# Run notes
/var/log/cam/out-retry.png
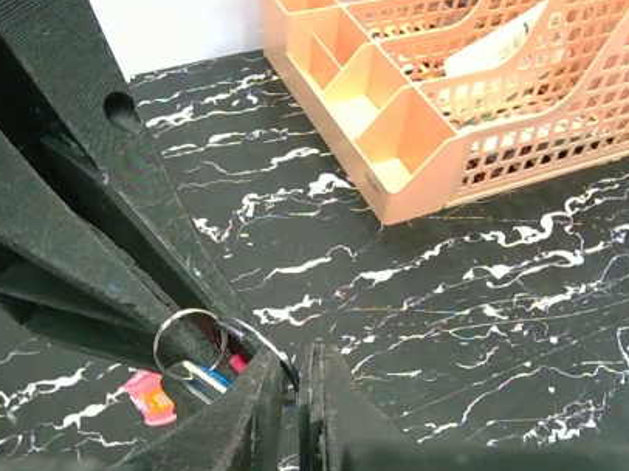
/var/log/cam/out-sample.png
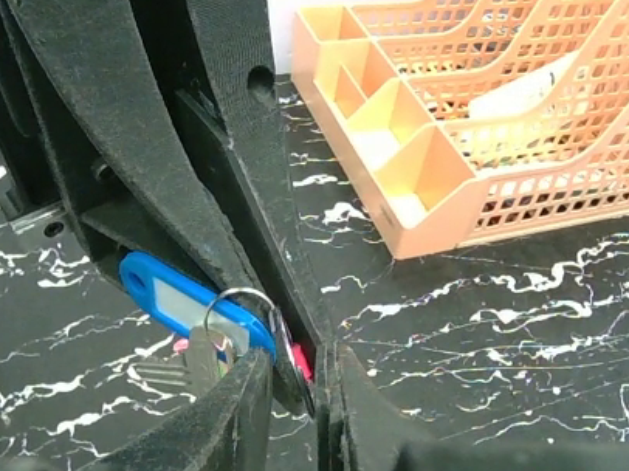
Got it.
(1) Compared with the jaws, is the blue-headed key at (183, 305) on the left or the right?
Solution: left
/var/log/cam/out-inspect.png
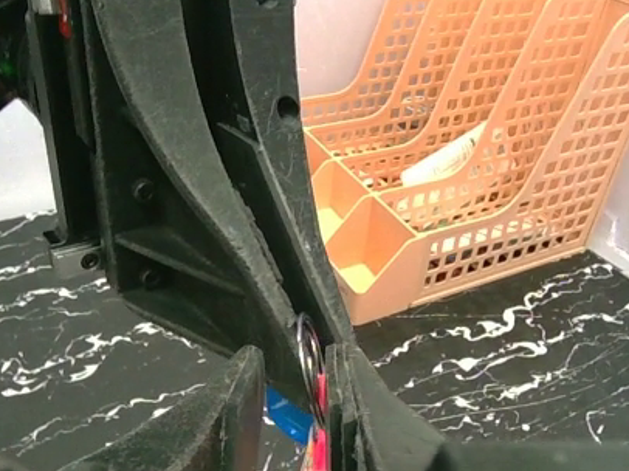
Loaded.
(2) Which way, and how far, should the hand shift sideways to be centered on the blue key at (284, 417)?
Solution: left by 0.4 cm
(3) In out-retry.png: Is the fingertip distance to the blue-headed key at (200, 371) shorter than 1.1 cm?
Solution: no
